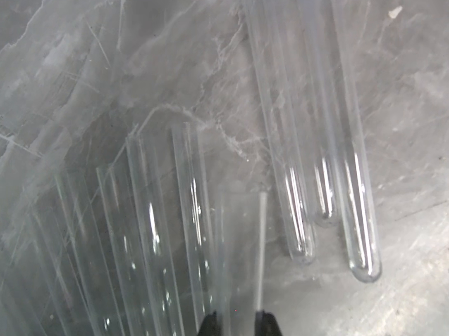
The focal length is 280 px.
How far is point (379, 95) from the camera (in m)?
0.132
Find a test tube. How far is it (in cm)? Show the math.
Location: (338, 122)
Opposite edges: (321, 104), (357, 98)
Span in the image = sqrt((357 - 321)^2 + (104 - 98)^2) = 36 px
Real span: about 1.7 cm
Distance from the camera = focal length * real span / span in the image = 280 * 1.7 / 36 = 13.2 cm
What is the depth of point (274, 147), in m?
0.144
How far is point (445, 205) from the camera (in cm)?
12.5
